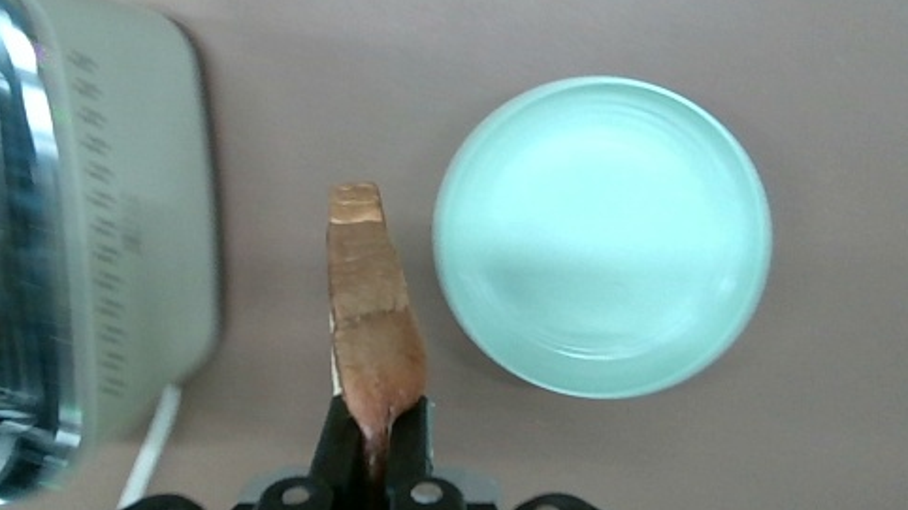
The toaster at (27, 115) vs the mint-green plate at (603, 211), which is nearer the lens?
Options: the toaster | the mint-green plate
the toaster
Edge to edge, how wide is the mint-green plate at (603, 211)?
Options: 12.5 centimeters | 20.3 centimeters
20.3 centimeters
